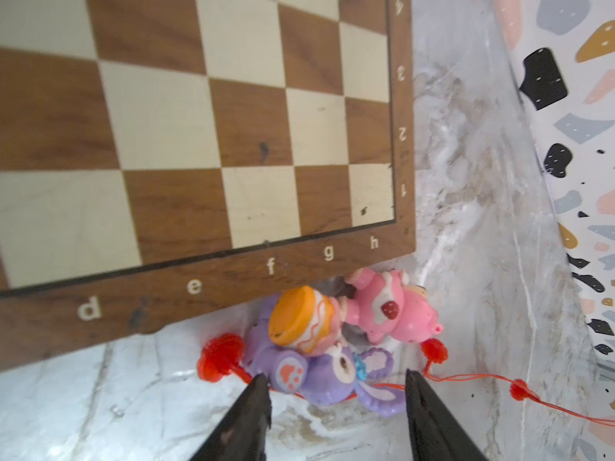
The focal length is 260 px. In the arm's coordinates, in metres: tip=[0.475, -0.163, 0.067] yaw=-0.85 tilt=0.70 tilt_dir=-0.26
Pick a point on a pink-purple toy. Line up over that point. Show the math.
Pink-purple toy: at (319, 372)
Where the gripper would land: (318, 364)
Gap right in the picture ≈ 0.000 m
Gap up in the picture ≈ -0.004 m
Picture right, in the arm's axes = (cos(yaw), sin(yaw)) = (cos(-0.85), sin(-0.85)) = (0.660, -0.751)
Picture up, in the arm's axes = (-sin(yaw), cos(yaw)) = (0.751, 0.660)
Move = gap right * picture right + gap up * picture up = 0.000 * (0.660, -0.751) + (-0.004) * (0.751, 0.660) = (-0.003, -0.003) m
Goal = tip + move = (0.475, -0.163) + (-0.003, -0.003) = (0.472, -0.166) m
Distance to move = sqrt((-0.003)^2 + (-0.003)^2) = 0.004 m
Already lined up (within 0.02 m)? 0.004 < 0.02, so yes
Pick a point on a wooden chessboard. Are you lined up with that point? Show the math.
Wooden chessboard: at (175, 140)
Where the gripper would land: (318, 364)
Gap right in the picture ≈ -0.046 m
Gap up in the picture ≈ 0.079 m
Picture right, in the arm's axes = (cos(yaw), sin(yaw)) = (cos(-0.85), sin(-0.85)) = (0.660, -0.751)
Picture up, in the arm's axes = (-sin(yaw), cos(yaw)) = (0.751, 0.660)
Move = gap right * picture right + gap up * picture up = -0.046 * (0.660, -0.751) + 0.079 * (0.751, 0.660) = (0.029, 0.087) m
Goal = tip + move = (0.475, -0.163) + (0.029, 0.087) = (0.504, -0.076) m
Distance to move = sqrt(0.029^2 + 0.087^2) = 0.092 m
Lined up (within 0.02 m)? 0.092 >= 0.02, so no
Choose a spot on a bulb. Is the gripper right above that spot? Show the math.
Bulb: at (219, 357)
Where the gripper would land: (318, 364)
Gap right in the picture ≈ -0.034 m
Gap up in the picture ≈ 0.002 m
Picture right, in the arm's axes = (cos(yaw), sin(yaw)) = (cos(-0.85), sin(-0.85)) = (0.660, -0.751)
Picture up, in the arm's axes = (-sin(yaw), cos(yaw)) = (0.751, 0.660)
Move = gap right * picture right + gap up * picture up = -0.034 * (0.660, -0.751) + 0.002 * (0.751, 0.660) = (-0.021, 0.027) m
Goal = tip + move = (0.475, -0.163) + (-0.021, 0.027) = (0.454, -0.136) m
Distance to move = sqrt((-0.021)^2 + 0.027^2) = 0.034 m
Lined up (within 0.02 m)? 0.034 >= 0.02, so no
